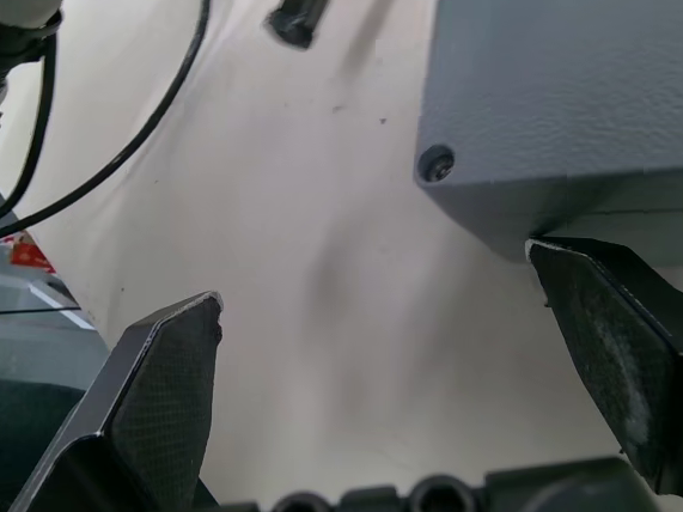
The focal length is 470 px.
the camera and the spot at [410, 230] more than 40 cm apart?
No.
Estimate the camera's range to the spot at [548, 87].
Roughly 7.5 cm.
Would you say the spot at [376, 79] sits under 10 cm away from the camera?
No.
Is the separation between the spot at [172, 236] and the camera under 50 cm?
Yes.
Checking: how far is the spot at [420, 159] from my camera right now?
Roughly 8.1 cm.
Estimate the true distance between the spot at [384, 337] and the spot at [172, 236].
Roughly 11.0 cm.
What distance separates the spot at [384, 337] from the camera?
Roughly 13.9 cm.
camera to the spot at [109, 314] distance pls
Roughly 20.5 cm.
